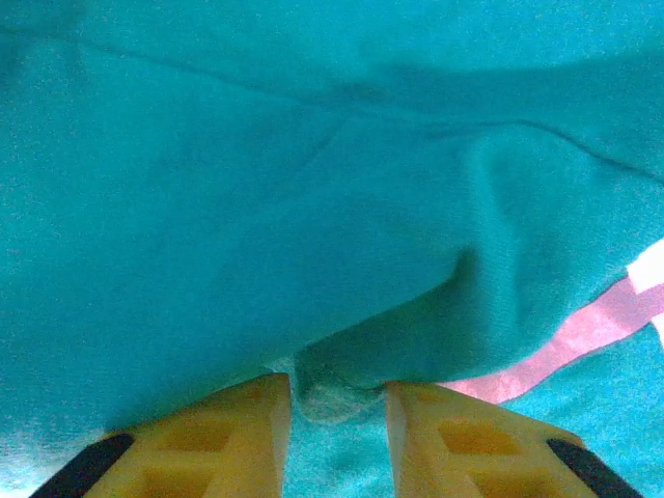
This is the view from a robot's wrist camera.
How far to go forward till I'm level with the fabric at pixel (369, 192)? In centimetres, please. 0.8
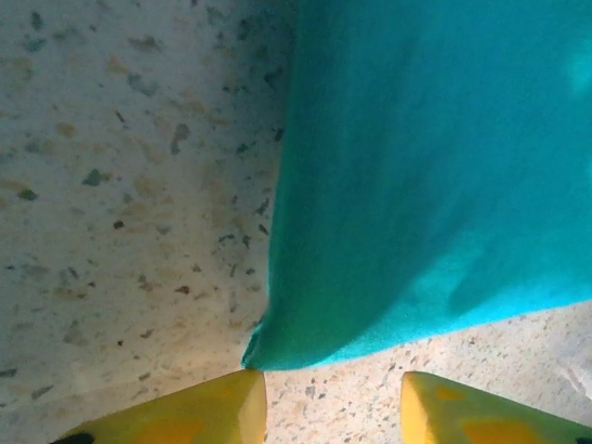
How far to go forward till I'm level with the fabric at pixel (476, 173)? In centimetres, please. 2.8
